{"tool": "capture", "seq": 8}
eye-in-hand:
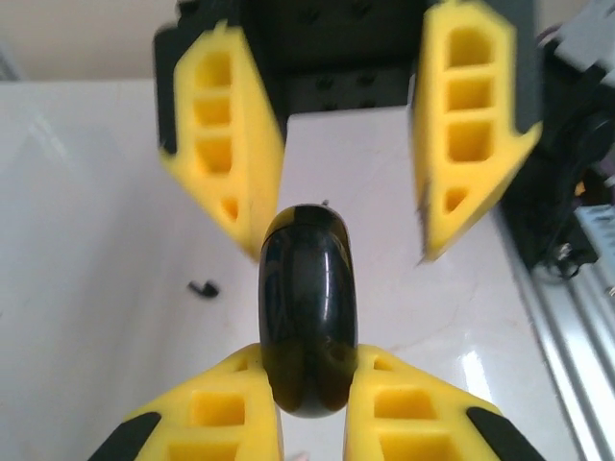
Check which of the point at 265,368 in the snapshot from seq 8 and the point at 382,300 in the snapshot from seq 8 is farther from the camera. point at 382,300 in the snapshot from seq 8
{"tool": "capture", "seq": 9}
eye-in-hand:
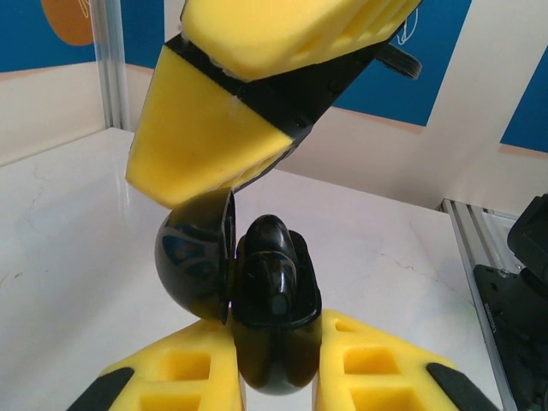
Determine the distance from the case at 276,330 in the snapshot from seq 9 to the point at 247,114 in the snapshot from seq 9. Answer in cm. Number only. 7.6
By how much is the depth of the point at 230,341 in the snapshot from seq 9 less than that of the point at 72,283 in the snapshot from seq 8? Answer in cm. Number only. 29.4
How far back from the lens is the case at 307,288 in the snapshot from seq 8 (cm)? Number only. 7.0
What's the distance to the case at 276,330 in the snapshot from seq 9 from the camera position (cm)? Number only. 6.5
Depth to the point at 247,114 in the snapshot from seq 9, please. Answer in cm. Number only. 11.6
